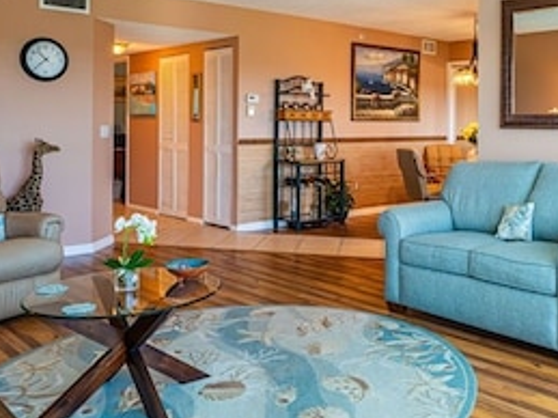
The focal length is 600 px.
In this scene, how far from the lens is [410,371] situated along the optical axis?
306cm

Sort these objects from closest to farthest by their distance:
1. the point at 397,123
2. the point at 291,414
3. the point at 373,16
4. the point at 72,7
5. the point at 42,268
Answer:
the point at 291,414 → the point at 42,268 → the point at 72,7 → the point at 373,16 → the point at 397,123

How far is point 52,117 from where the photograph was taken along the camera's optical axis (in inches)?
229

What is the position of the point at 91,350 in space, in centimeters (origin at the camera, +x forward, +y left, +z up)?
(366, 97, -73)

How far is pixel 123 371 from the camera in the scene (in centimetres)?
334

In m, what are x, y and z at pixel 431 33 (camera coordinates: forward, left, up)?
(7.95, -2.16, 2.48)

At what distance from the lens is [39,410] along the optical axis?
294 cm

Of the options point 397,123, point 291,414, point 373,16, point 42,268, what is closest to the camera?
point 291,414

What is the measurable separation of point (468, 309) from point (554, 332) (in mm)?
559

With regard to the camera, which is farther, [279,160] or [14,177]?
[279,160]

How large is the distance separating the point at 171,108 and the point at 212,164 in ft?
4.07

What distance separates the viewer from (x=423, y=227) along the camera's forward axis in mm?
3932

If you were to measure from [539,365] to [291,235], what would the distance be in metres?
3.95

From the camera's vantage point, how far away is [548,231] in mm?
3499

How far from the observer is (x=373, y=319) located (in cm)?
385

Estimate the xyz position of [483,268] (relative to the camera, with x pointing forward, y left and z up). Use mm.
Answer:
(3298, -1164, -334)

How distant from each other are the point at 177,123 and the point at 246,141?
1.47 meters

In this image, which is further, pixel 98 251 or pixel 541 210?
pixel 98 251

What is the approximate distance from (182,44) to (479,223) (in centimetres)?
498

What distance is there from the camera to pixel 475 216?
3.94 meters

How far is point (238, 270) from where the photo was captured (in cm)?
530

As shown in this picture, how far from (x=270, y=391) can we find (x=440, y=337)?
1.11 metres
